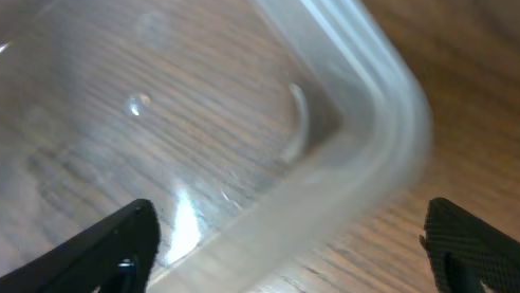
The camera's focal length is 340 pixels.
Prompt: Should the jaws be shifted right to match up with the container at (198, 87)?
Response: no

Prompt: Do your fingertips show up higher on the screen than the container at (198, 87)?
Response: No.

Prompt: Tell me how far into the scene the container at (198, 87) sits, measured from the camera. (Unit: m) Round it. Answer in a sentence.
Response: The range from the camera to the container at (198, 87) is 0.19 m.

